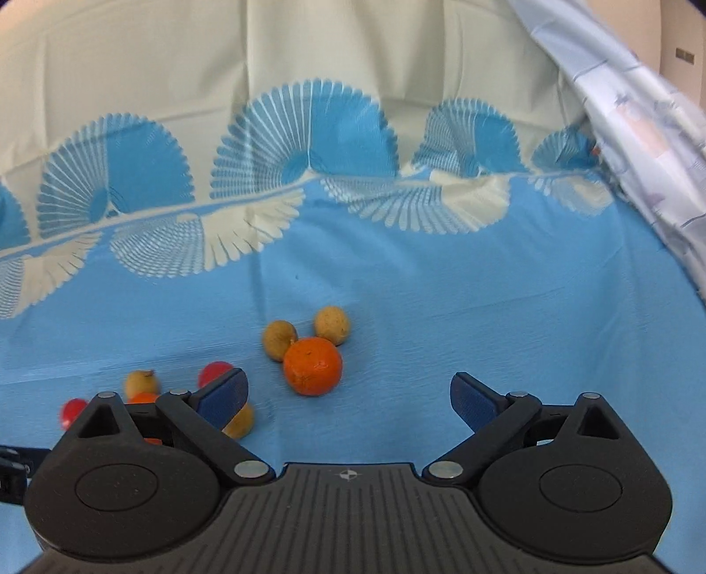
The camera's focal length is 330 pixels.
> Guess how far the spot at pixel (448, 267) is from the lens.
Approx. 30.3 centimeters
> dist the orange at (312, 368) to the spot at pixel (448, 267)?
Approx. 17.4 centimeters
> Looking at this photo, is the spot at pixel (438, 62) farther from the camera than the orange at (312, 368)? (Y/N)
Y
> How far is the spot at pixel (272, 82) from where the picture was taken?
Approx. 36.4 centimeters
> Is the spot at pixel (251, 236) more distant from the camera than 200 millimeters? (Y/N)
Y
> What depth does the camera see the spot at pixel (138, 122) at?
Approx. 33.0 centimeters
